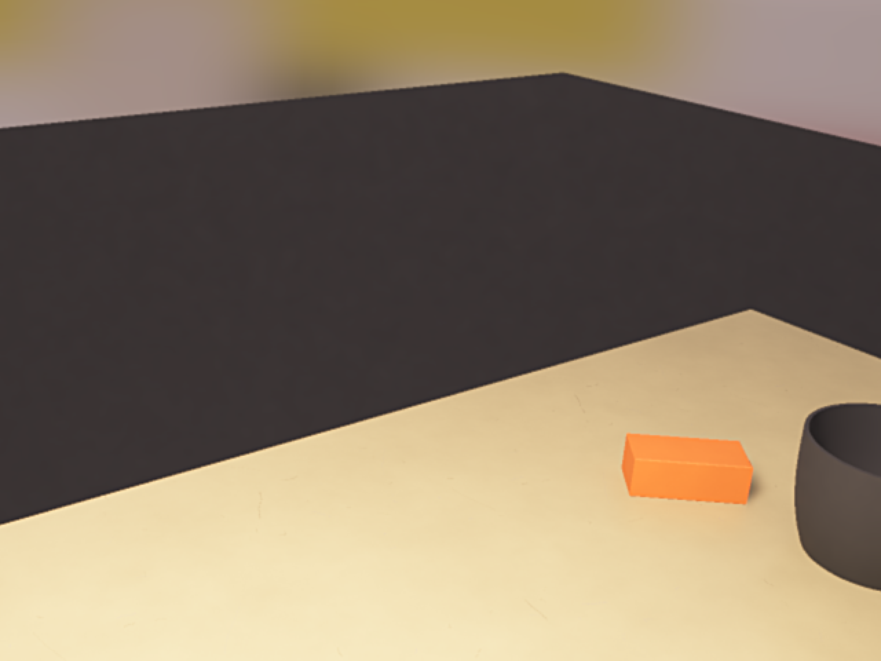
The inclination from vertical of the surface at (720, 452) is 90°.
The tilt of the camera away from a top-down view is 68°.
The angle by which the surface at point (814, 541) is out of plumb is 16°.
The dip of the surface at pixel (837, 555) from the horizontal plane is 75°.
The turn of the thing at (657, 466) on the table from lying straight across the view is 0°.
